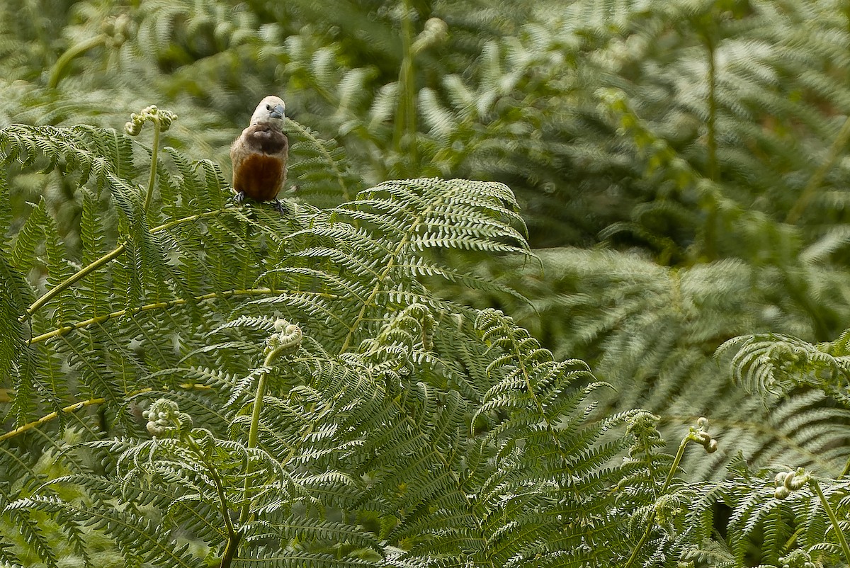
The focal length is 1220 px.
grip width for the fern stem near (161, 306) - 0.004 m
